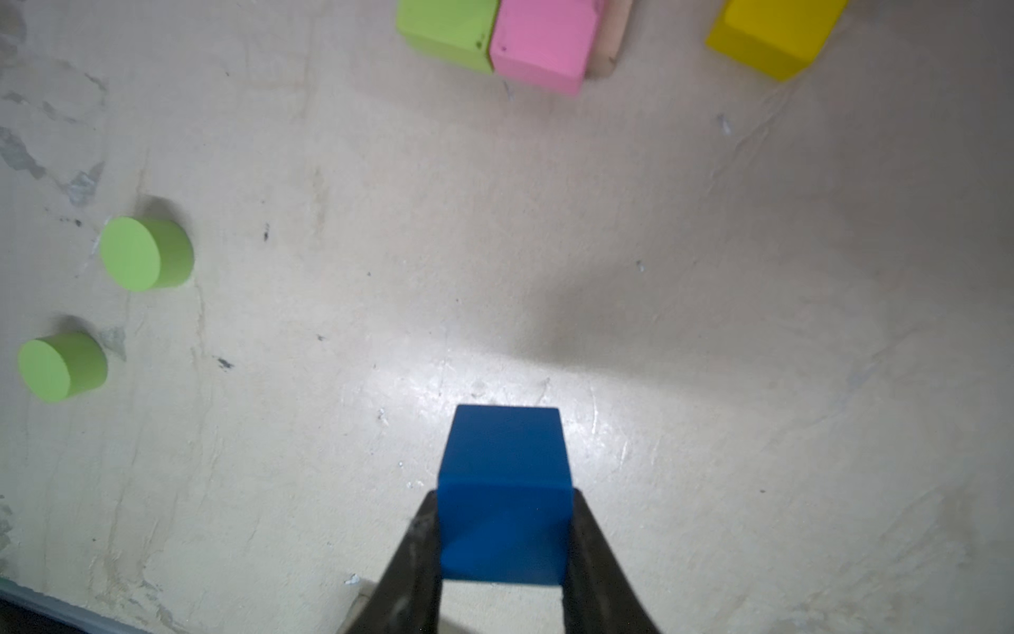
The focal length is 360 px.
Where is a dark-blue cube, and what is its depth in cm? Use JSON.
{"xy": [505, 490], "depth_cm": 7.7}
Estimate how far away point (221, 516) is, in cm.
19.4
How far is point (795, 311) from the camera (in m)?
0.13
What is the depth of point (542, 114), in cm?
13.4
